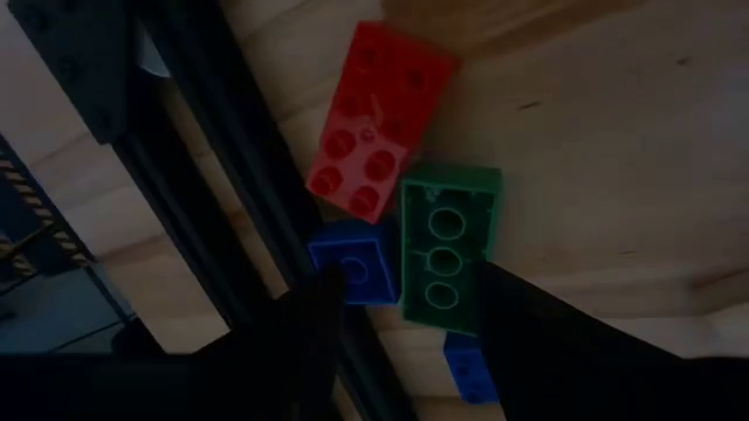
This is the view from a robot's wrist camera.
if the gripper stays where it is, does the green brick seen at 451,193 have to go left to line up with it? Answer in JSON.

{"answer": true}

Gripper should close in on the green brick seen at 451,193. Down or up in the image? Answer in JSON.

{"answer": "up"}

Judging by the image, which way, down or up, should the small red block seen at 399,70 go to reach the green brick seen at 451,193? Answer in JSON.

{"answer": "down"}

